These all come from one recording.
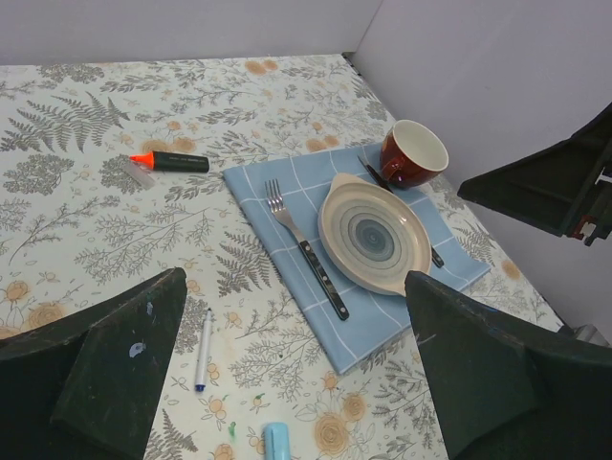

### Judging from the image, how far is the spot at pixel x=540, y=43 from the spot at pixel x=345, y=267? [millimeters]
492 millimetres

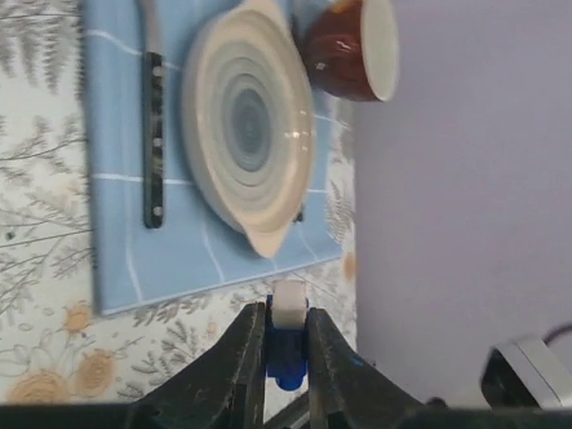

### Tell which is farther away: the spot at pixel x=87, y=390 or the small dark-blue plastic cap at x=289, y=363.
the spot at pixel x=87, y=390

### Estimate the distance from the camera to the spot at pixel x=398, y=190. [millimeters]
710 millimetres

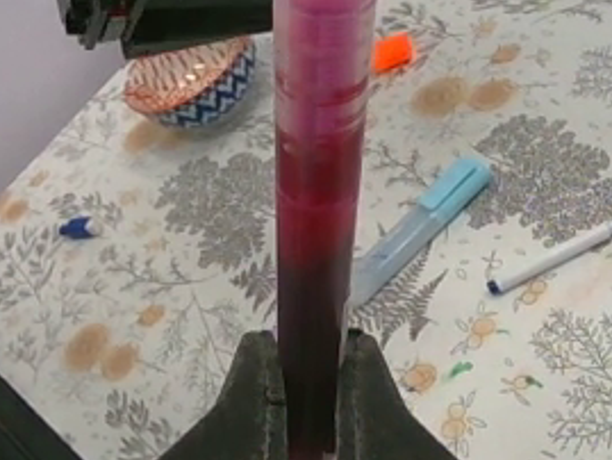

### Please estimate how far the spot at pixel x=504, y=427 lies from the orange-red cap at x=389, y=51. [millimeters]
321 millimetres

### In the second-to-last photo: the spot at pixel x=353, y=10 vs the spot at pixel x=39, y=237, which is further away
the spot at pixel x=353, y=10

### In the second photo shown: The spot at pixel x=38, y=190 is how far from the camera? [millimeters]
278 millimetres

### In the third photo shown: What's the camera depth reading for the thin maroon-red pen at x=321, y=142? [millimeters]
95 millimetres

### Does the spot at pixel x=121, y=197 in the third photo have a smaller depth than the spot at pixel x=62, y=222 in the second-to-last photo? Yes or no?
no

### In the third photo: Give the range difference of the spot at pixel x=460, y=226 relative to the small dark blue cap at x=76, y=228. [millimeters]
-186 millimetres

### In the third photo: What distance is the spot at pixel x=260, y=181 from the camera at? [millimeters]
659 millimetres

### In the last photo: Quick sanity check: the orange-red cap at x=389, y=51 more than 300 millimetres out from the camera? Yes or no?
yes

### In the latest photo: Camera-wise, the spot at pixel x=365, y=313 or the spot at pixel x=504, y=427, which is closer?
the spot at pixel x=504, y=427

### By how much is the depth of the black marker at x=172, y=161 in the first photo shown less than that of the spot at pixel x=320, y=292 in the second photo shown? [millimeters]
109 millimetres

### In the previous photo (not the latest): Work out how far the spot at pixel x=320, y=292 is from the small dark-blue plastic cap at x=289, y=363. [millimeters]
460 millimetres

